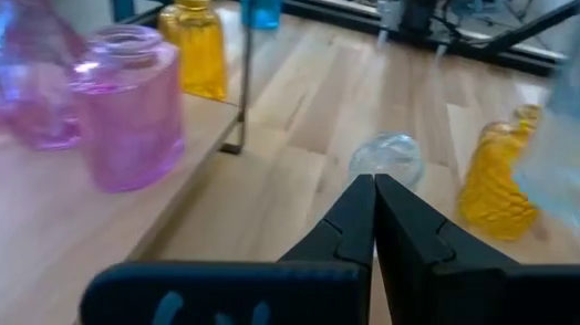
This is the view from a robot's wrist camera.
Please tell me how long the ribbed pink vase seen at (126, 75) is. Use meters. 0.091
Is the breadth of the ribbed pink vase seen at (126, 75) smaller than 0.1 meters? yes
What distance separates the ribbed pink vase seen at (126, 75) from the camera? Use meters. 0.178
